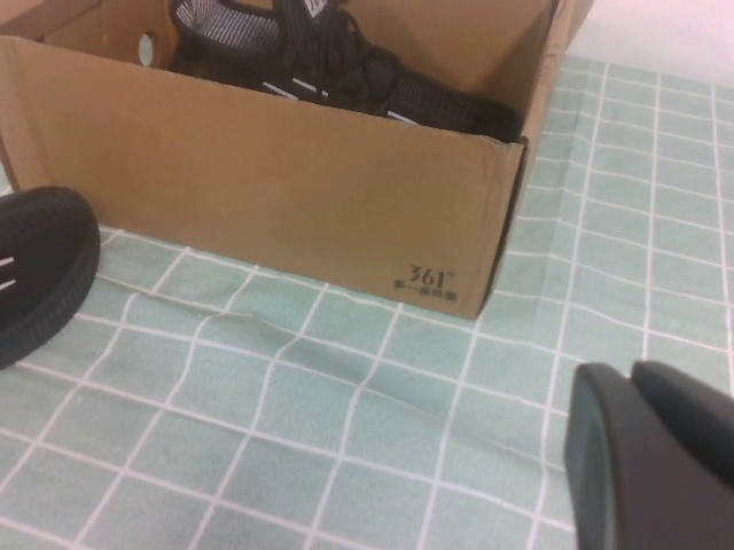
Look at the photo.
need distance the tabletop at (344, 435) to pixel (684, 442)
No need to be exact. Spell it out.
Two hundred sixty-four millimetres.
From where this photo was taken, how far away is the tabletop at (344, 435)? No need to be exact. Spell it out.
Three hundred forty-three millimetres.
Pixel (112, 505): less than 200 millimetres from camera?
No.
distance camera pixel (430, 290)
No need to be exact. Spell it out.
Four hundred two millimetres.
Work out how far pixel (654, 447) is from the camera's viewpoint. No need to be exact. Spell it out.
Eighty-eight millimetres.
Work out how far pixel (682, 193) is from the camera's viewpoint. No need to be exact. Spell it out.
Five hundred seventeen millimetres.
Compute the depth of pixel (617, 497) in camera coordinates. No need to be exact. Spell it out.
Seventy-six millimetres.
